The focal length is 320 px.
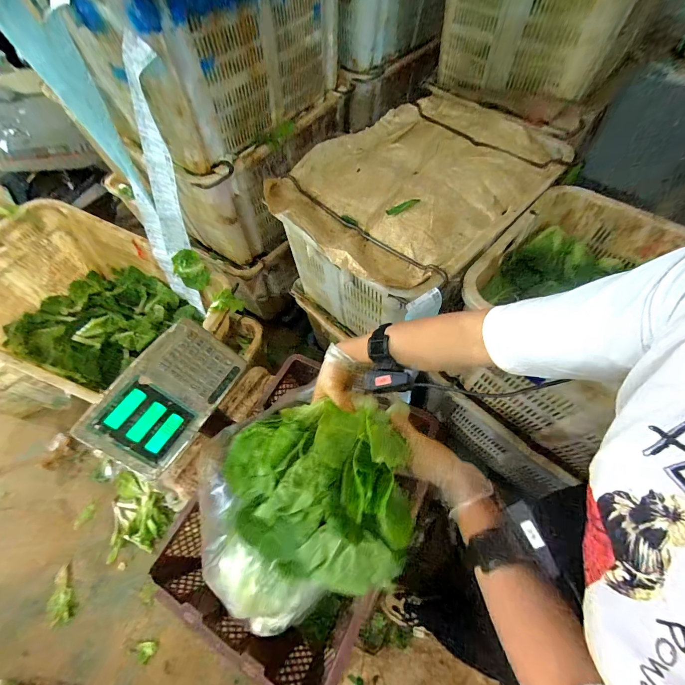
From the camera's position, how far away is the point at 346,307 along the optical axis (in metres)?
0.84

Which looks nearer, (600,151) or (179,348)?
(179,348)

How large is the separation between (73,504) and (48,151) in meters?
1.62

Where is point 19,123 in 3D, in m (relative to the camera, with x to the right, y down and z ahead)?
(-1.470, -0.996, 1.438)

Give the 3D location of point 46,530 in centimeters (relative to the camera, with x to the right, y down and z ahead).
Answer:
(-109.7, 69.6, 117.2)

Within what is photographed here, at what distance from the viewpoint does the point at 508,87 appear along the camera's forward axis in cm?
92.4

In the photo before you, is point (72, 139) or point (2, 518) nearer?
point (2, 518)

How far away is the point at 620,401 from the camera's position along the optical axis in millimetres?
252

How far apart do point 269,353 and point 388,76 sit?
3.787ft

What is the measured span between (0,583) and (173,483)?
0.91 m

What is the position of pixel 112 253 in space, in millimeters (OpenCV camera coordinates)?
(-788, -307, 1086)

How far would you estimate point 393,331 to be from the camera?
46.3cm

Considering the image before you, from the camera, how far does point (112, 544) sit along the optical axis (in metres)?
1.12

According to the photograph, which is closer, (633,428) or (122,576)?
(633,428)

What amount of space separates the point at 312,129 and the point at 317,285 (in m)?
0.51

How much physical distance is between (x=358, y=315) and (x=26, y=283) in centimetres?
109.6

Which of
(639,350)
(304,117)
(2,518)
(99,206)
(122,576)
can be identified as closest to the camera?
(639,350)

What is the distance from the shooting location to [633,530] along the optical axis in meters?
0.22

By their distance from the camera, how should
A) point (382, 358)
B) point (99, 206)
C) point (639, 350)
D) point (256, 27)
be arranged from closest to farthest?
point (639, 350)
point (382, 358)
point (256, 27)
point (99, 206)

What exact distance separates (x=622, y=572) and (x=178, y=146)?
102.2 centimetres

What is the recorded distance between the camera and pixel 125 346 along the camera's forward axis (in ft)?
3.41

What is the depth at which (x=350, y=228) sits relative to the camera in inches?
28.01

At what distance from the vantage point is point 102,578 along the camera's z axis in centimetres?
107.8
